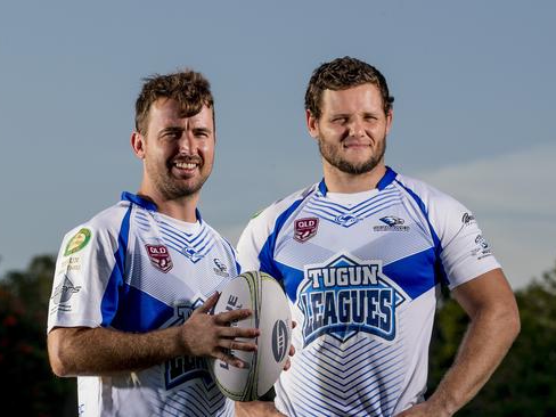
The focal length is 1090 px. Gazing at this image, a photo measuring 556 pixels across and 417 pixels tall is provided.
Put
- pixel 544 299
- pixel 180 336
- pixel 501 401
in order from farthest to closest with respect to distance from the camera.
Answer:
1. pixel 544 299
2. pixel 501 401
3. pixel 180 336

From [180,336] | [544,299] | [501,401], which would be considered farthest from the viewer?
[544,299]

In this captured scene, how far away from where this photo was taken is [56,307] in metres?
5.82

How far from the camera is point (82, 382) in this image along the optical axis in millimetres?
6117

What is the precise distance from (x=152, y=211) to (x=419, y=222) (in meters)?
1.59

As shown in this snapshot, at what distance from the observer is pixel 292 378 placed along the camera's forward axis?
21.3 ft

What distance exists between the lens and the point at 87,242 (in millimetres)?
5842

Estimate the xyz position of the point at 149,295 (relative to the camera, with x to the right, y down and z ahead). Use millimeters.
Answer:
(-692, 471, 5909)

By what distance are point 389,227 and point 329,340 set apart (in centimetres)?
76

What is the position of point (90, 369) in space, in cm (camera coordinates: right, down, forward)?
(-98, 84, 571)

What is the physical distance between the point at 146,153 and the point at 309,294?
1.25 m

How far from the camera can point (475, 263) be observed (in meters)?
6.42

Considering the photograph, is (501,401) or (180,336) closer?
(180,336)

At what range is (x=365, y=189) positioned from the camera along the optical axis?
6.67 metres

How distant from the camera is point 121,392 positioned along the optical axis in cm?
590

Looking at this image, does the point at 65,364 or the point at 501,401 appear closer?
the point at 65,364

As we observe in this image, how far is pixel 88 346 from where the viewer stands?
5673mm

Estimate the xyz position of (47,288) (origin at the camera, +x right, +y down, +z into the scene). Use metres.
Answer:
(-9.37, 3.26, 44.51)

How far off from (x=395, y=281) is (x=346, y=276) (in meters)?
0.29

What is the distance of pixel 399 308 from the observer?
6323 millimetres

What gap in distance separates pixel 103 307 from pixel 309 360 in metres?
1.33

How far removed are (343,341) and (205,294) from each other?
884mm
